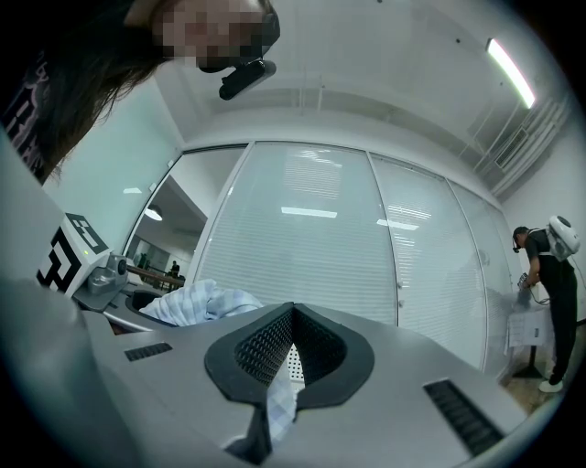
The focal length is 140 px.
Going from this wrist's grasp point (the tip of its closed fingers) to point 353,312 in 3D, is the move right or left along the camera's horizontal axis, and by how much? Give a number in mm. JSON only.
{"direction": "right", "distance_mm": 286}

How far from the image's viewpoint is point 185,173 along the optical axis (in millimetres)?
1532

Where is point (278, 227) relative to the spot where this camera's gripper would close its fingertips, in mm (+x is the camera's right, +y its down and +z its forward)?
(-75, -85, 647)

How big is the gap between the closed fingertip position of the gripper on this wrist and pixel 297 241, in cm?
61.2

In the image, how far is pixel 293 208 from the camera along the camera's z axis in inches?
31.95

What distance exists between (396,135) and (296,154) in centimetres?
168.0

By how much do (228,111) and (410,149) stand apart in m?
2.667

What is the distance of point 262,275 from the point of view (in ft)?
2.082

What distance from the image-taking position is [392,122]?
5.453 feet

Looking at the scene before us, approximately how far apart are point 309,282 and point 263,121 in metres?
1.823

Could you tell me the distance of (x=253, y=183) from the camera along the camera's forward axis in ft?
2.961

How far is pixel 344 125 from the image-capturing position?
141.7 cm

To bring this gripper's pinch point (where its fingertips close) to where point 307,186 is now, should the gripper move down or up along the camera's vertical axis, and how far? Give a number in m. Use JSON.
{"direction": "up", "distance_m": 0.360}

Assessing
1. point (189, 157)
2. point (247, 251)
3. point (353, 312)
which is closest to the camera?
point (353, 312)

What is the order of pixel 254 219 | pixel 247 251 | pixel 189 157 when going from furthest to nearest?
pixel 189 157
pixel 254 219
pixel 247 251

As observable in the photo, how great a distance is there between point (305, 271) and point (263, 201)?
48.8 centimetres

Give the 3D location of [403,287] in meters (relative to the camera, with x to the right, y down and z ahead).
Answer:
(0.589, 0.295, 0.602)

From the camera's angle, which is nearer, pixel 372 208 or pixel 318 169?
pixel 372 208

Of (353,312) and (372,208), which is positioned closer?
(353,312)

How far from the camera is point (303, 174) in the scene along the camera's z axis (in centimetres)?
95.0

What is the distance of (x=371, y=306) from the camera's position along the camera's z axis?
0.574m

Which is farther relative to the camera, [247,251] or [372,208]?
[372,208]

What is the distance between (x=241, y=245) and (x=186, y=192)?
64.84 inches

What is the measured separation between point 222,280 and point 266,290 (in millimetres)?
229

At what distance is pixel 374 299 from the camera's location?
0.589 meters

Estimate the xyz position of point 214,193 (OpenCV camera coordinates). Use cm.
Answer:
(-138.1, -69.3, 218.0)

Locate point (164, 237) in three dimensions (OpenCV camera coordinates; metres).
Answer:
(-4.021, 0.135, 3.374)
